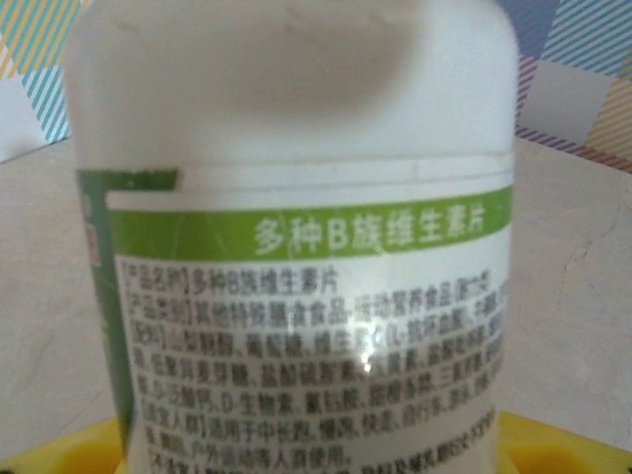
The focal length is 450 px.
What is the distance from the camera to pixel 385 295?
47mm

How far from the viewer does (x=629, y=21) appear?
1.631ft

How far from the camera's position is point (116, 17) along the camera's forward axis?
48 mm

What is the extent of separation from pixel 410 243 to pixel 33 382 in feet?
1.042

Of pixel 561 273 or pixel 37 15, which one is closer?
pixel 561 273

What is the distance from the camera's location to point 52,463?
0.211ft

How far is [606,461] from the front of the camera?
0.063m

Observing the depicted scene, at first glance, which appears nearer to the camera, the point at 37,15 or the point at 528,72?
the point at 37,15

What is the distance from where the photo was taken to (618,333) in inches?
13.02

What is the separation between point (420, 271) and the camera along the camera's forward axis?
0.048 metres

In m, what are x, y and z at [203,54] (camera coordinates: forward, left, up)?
(0.046, 0.011, 0.018)

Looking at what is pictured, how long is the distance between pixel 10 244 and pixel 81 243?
0.060 metres

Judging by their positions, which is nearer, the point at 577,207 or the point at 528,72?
the point at 577,207

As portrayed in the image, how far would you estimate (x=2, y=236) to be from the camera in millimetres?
389

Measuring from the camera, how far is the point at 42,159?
48.6 cm

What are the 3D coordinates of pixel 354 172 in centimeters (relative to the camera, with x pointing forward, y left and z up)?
(4.6, -0.4, 0.6)

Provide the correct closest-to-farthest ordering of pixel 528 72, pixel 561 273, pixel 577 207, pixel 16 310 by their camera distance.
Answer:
pixel 16 310, pixel 561 273, pixel 577 207, pixel 528 72

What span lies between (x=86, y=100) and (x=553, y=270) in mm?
407

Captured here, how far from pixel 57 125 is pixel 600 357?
575mm

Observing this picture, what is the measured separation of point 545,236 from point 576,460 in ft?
1.290

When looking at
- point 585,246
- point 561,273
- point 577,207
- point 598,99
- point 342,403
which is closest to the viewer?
point 342,403

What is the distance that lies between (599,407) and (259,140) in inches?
12.86

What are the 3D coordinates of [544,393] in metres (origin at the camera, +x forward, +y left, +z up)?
(0.290, -0.151, -0.103)
